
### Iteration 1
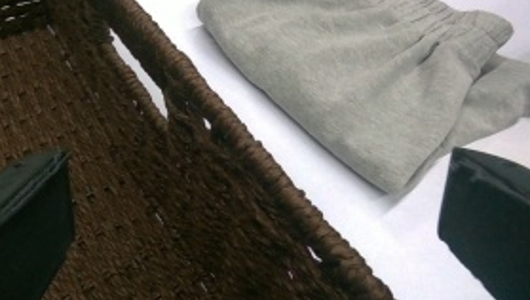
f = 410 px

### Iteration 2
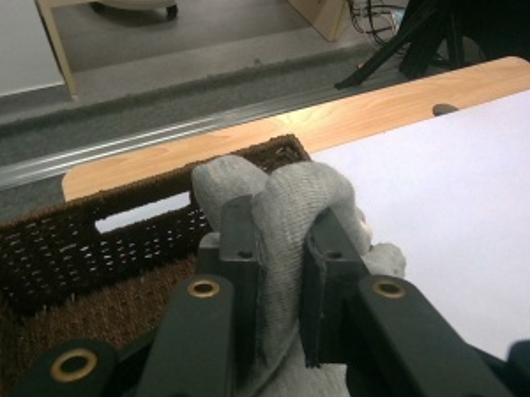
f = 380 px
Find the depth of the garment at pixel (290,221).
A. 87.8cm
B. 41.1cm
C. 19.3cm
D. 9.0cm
D.
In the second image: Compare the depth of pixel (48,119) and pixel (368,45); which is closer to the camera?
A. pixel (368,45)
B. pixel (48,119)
B.
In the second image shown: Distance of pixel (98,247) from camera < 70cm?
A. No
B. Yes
B.
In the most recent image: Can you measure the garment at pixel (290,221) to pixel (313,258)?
1.2cm
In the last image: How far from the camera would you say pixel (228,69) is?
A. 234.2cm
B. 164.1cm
B.
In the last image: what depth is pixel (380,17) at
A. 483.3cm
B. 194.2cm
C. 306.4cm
B.
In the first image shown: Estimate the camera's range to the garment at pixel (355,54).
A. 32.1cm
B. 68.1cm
A.
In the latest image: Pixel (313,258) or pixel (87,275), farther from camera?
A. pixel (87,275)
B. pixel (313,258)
A.
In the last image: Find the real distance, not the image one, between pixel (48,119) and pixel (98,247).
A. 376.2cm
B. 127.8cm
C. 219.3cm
B.
